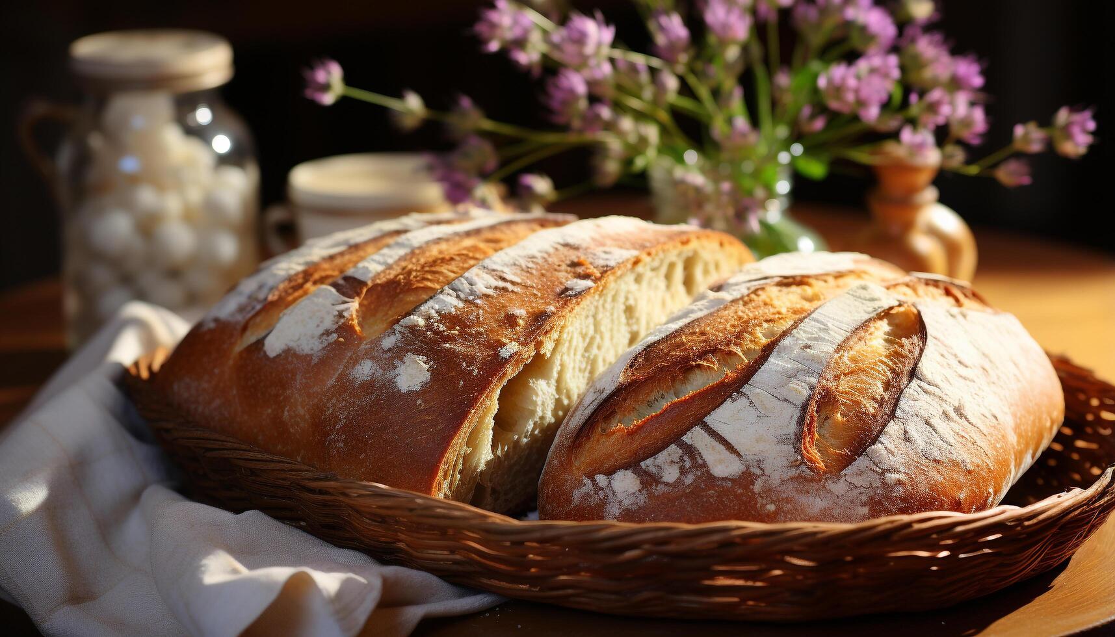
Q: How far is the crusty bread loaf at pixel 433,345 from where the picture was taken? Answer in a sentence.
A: The image puts the crusty bread loaf at pixel 433,345 at a depth of 64.5 cm.
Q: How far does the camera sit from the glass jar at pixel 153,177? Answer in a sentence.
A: The glass jar at pixel 153,177 sits 84.7 cm from the camera.
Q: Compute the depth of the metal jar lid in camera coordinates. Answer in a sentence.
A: Measured from the camera, the metal jar lid is 84.4 cm away.
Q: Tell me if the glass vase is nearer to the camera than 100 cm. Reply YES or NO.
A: YES
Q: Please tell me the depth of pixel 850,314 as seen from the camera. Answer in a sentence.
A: In camera coordinates, pixel 850,314 has a depth of 64.8 cm.
